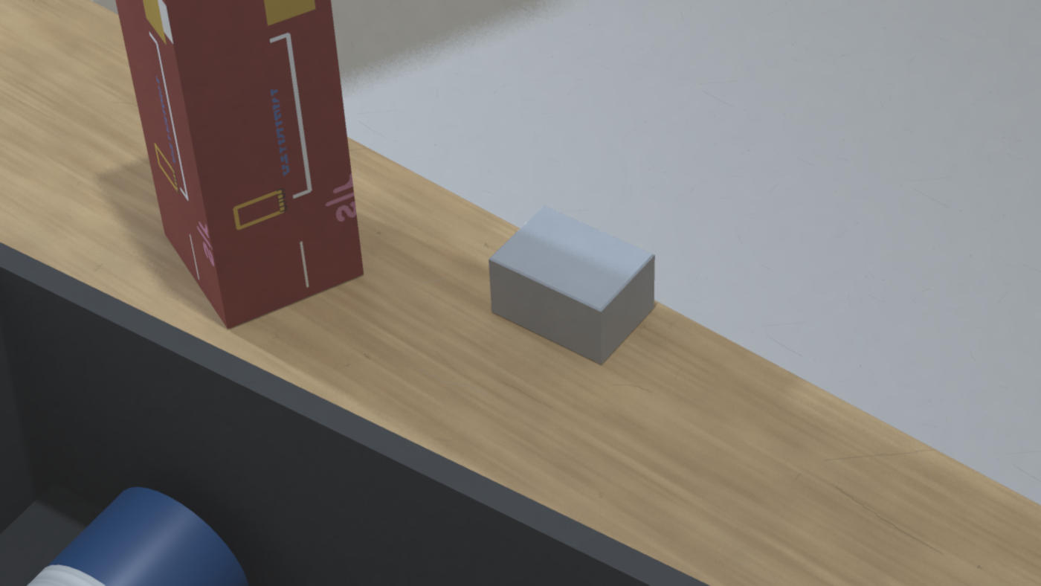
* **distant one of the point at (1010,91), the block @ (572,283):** the point at (1010,91)
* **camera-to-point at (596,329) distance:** 32 inches
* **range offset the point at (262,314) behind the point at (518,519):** 9 inches
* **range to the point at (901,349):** 81 inches
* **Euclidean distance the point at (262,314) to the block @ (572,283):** 5 inches
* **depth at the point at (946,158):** 89 inches
